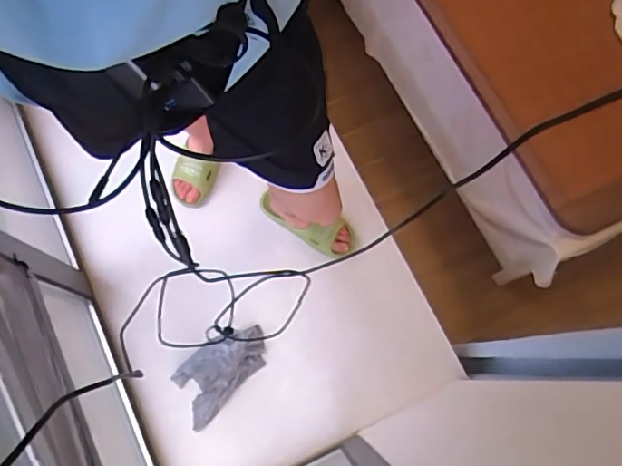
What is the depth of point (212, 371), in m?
1.230
